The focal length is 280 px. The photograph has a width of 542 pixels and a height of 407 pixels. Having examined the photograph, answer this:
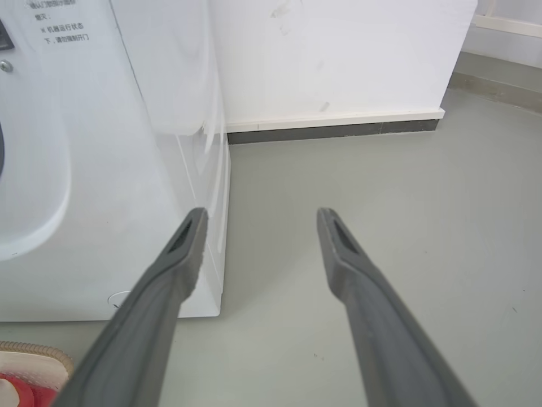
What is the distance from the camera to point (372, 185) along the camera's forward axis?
2.482 feet

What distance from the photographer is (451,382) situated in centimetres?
5.5

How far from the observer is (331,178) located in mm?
781

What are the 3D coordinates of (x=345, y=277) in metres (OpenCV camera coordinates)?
(0.022, 0.022, 0.085)

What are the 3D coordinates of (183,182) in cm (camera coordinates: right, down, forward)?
(-9.7, -2.3, 30.3)

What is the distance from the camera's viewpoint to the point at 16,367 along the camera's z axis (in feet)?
1.19

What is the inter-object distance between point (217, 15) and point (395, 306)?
2.549 feet

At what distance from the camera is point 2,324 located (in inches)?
19.52

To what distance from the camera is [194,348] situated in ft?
1.58

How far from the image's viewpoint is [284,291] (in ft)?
1.82

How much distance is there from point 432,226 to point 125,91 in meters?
0.68

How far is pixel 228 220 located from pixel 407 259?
0.41m

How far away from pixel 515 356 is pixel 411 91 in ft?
2.25

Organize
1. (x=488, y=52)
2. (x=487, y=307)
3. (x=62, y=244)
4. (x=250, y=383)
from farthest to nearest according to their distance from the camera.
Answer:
1. (x=488, y=52)
2. (x=487, y=307)
3. (x=250, y=383)
4. (x=62, y=244)

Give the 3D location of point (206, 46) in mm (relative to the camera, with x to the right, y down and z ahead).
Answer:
(-128, -312, 540)

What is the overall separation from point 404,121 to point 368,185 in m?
0.29

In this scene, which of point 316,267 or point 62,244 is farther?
point 316,267

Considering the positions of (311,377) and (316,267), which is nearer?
(311,377)

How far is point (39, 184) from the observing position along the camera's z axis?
0.907 ft

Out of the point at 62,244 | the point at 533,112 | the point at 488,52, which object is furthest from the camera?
the point at 488,52

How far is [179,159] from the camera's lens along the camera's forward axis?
29.5 centimetres

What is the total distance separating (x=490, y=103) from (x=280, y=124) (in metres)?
0.81
